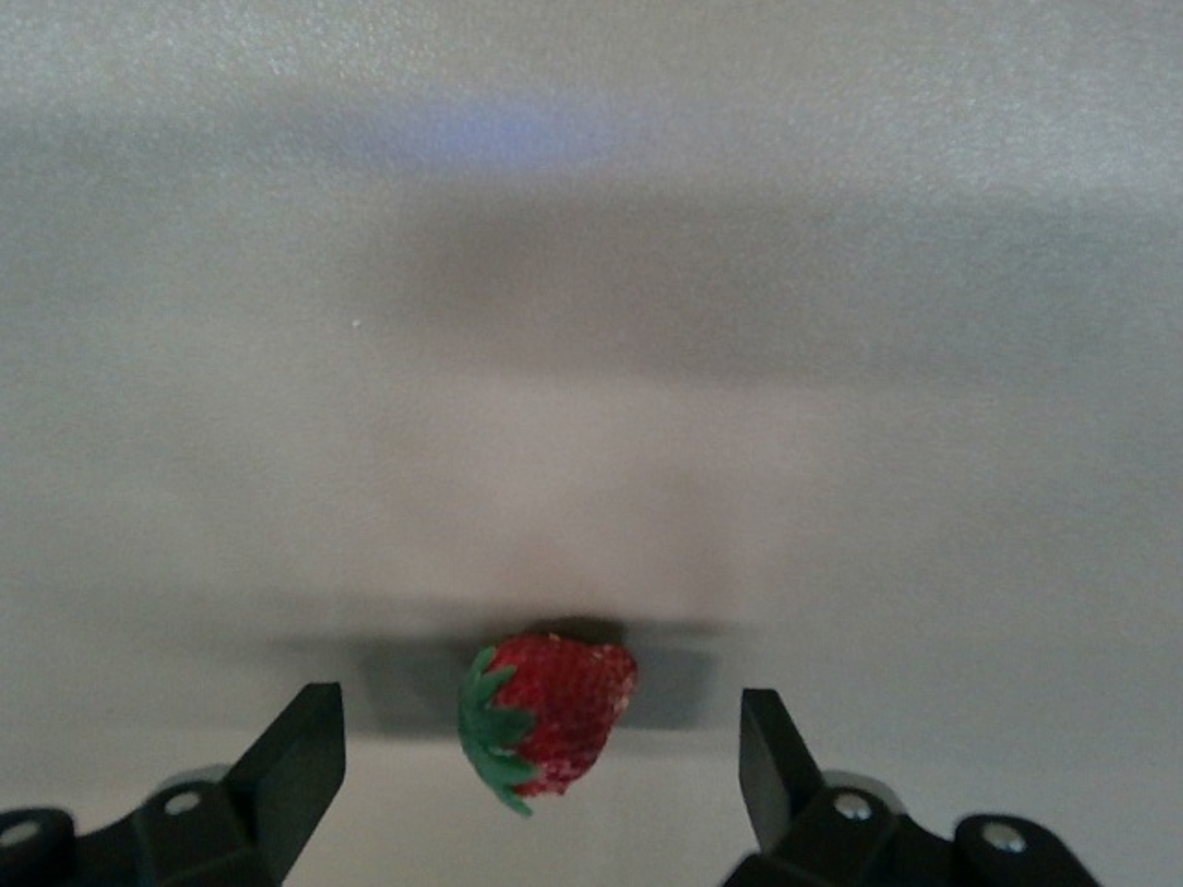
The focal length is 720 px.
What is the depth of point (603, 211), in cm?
12.1
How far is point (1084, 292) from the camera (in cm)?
12.8
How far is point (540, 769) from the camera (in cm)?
12.9
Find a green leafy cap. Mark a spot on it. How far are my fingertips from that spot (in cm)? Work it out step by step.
Where the fingertips would meet: pixel (549, 706), depth ≈ 16.4 cm
Green leafy cap: pixel (488, 727), depth ≈ 13.0 cm
Forward = object depth - fingertip depth = 13.0 - 16.4 = -3.4 cm
Right of the fingertips ≈ -0.9 cm
Down from the fingertips ≈ -0.9 cm
Straight-line distance = √(forward² + right² + down²) = √((-3.4)² + (-0.9)² + (-0.9)²) = 3.6 cm
